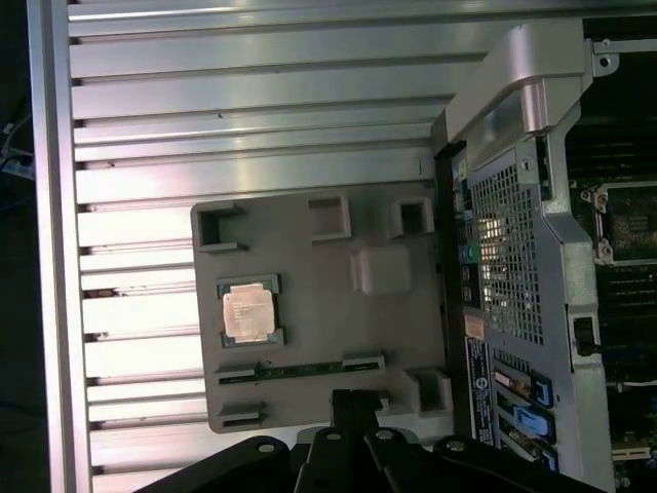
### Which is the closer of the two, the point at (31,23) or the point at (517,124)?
the point at (517,124)

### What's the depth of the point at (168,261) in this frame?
0.37 metres

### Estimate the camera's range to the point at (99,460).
0.36 metres

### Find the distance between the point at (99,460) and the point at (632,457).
0.47 metres

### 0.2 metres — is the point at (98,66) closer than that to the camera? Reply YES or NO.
NO

